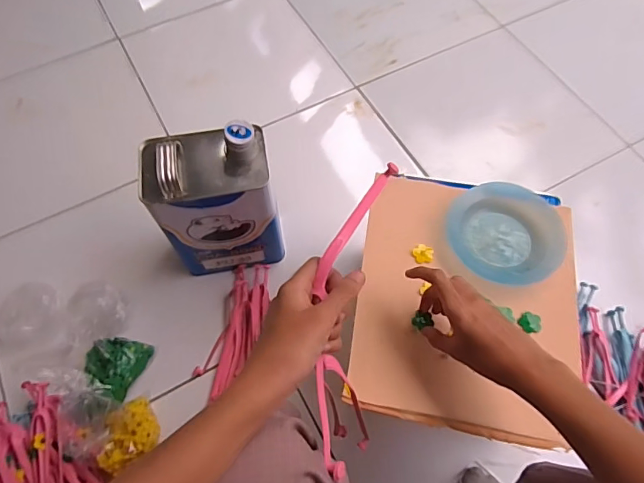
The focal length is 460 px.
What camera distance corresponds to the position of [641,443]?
30.6cm

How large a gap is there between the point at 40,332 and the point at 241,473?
22.47 inches

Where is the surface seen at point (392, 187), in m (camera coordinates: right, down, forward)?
(0.085, -0.065, 0.547)

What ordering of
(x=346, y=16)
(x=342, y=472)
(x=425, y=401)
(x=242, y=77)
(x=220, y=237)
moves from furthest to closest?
(x=346, y=16) > (x=242, y=77) > (x=220, y=237) > (x=425, y=401) > (x=342, y=472)

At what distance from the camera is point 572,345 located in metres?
0.482

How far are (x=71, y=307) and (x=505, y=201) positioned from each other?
644 mm

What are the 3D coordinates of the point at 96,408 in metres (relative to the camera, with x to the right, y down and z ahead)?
(-0.314, 0.233, 0.634)

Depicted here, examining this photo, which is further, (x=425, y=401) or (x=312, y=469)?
(x=425, y=401)

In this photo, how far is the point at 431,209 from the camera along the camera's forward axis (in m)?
0.543

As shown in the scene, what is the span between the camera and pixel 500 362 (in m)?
0.386

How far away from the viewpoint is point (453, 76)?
3.199 feet

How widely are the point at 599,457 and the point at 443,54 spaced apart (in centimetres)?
85.2

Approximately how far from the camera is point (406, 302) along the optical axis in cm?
50.3

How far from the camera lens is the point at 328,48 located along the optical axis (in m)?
0.988

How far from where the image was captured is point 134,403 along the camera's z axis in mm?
658

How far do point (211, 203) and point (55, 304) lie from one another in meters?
0.330

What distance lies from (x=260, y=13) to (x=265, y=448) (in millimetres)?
988

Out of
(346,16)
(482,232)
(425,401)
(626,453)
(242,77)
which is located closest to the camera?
(626,453)

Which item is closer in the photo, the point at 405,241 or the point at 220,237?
the point at 405,241

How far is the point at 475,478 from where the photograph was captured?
627mm

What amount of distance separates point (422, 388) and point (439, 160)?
535 mm

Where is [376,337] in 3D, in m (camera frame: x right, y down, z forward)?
(0.058, 0.103, 0.489)

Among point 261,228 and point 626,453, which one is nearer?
point 626,453
